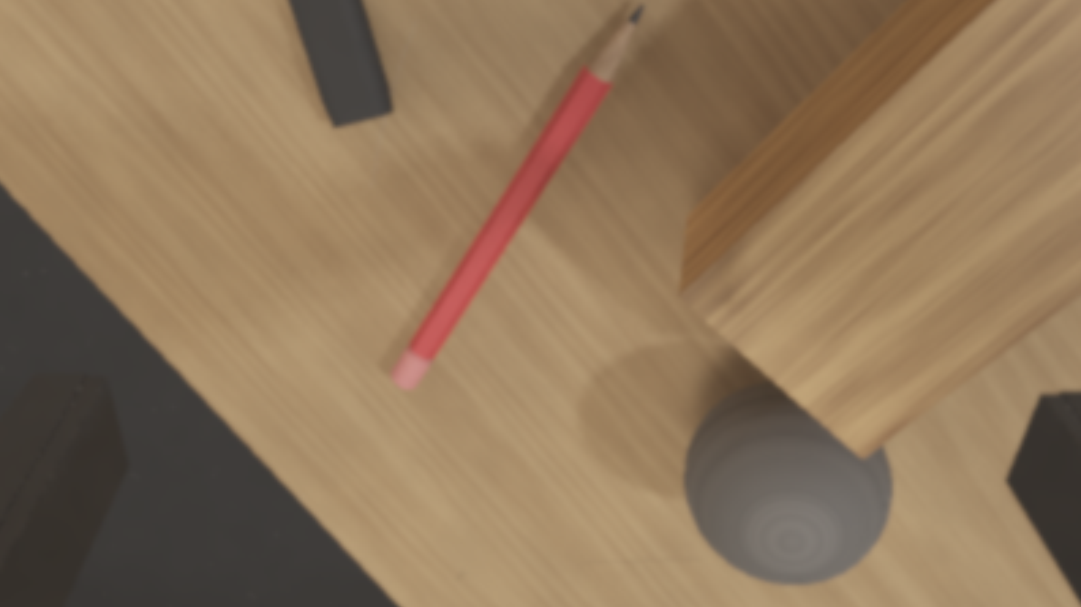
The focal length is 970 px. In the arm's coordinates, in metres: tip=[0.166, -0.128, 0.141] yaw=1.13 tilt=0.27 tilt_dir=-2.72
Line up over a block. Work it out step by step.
Block: at (1006, 142)
Where the gripper would land: (638, 184)
Error right in the picture ~ 0.058 m
Error up in the picture ~ 0.025 m
Picture right, in the arm's axes = (cos(yaw), sin(yaw)) = (cos(1.13), sin(1.13)) = (0.427, 0.904)
Picture up, in the arm's axes = (-sin(yaw), cos(yaw)) = (-0.904, 0.427)
Move = error right * picture right + error up * picture up = 0.058 * (0.427, 0.904) + 0.025 * (-0.904, 0.427) = (0.002, 0.063) m
Goal = tip + move = (0.166, -0.128) + (0.002, 0.063) = (0.168, -0.065) m
Length of the move = sqrt(0.002**2 + 0.063**2) = 0.063 m
Already lined up (within 0.02 m)? 0.063 >= 0.02, so no
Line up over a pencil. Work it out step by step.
Pencil: at (513, 205)
Where the gripper would land: (638, 184)
Error right in the picture ~ -0.027 m
Error up in the picture ~ -0.005 m
Picture right, in the arm's axes = (cos(yaw), sin(yaw)) = (cos(1.13), sin(1.13)) = (0.427, 0.904)
Picture up, in the arm's axes = (-sin(yaw), cos(yaw)) = (-0.904, 0.427)
Move = error right * picture right + error up * picture up = -0.027 * (0.427, 0.904) + (-0.005) * (-0.904, 0.427) = (-0.007, -0.027) m
Goal = tip + move = (0.166, -0.128) + (-0.007, -0.027) = (0.159, -0.155) m
Length of the move = sqrt((-0.007)**2 + (-0.027)**2) = 0.028 m
Already lined up (within 0.02 m)? 0.028 >= 0.02, so no
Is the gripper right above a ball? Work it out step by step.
Ball: at (782, 491)
Where the gripper would land: (638, 184)
Error right in the picture ~ 0.034 m
Error up in the picture ~ -0.047 m
Picture right, in the arm's axes = (cos(yaw), sin(yaw)) = (cos(1.13), sin(1.13)) = (0.427, 0.904)
Picture up, in the arm's axes = (-sin(yaw), cos(yaw)) = (-0.904, 0.427)
Move = error right * picture right + error up * picture up = 0.034 * (0.427, 0.904) + (-0.047) * (-0.904, 0.427) = (0.057, 0.011) m
Goal = tip + move = (0.166, -0.128) + (0.057, 0.011) = (0.223, -0.117) m
Length of the move = sqrt(0.057**2 + 0.011**2) = 0.058 m
Lined up (within 0.02 m)? 0.058 >= 0.02, so no
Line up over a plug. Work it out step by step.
Plug: at (333, 25)
Where the gripper would land: (638, 184)
Error right in the picture ~ -0.066 m
Error up in the picture ~ 0.032 m
Picture right, in the arm's axes = (cos(yaw), sin(yaw)) = (cos(1.13), sin(1.13)) = (0.427, 0.904)
Picture up, in the arm's axes = (-sin(yaw), cos(yaw)) = (-0.904, 0.427)
Move = error right * picture right + error up * picture up = -0.066 * (0.427, 0.904) + 0.032 * (-0.904, 0.427) = (-0.057, -0.046) m
Goal = tip + move = (0.166, -0.128) + (-0.057, -0.046) = (0.109, -0.174) m
Length of the move = sqrt((-0.057)**2 + (-0.046)**2) = 0.073 m
Already lined up (within 0.02 m)? 0.073 >= 0.02, so no
